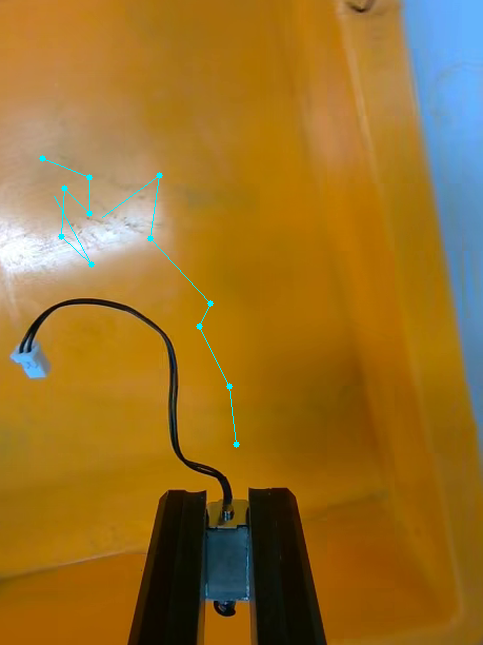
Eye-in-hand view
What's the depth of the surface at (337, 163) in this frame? 16.0 centimeters
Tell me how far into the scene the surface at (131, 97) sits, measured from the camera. 16.6 centimeters
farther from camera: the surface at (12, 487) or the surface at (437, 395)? the surface at (12, 487)
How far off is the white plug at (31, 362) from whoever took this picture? 19.8 centimeters
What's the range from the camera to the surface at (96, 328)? 19.3 centimeters
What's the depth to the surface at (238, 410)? 20.4 centimeters
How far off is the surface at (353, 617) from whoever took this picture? 16.6 centimeters
